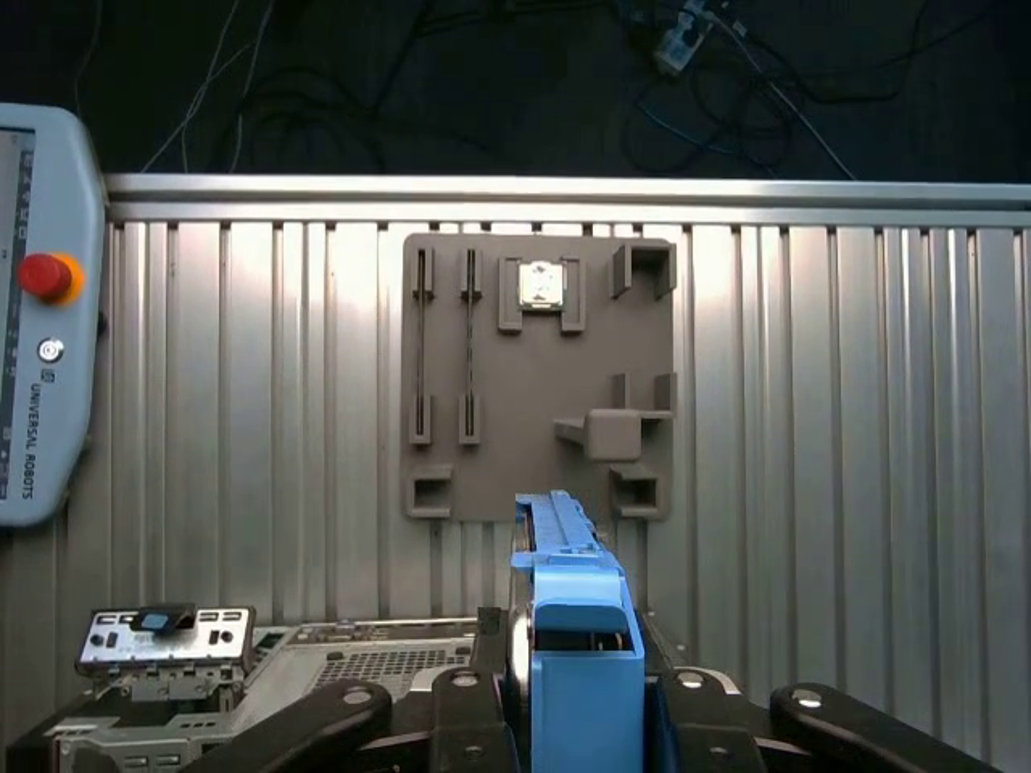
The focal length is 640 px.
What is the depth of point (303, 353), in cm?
48.5
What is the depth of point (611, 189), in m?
0.500
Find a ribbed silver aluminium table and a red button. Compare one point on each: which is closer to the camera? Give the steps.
Ribbed silver aluminium table: pixel (838, 405), depth ≈ 50.2 cm
Red button: pixel (42, 276), depth ≈ 42.3 cm
Comparison: 42.3 < 50.2
Answer: red button
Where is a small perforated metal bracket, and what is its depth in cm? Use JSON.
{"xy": [163, 636], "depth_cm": 34.8}
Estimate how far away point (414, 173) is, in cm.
129.4
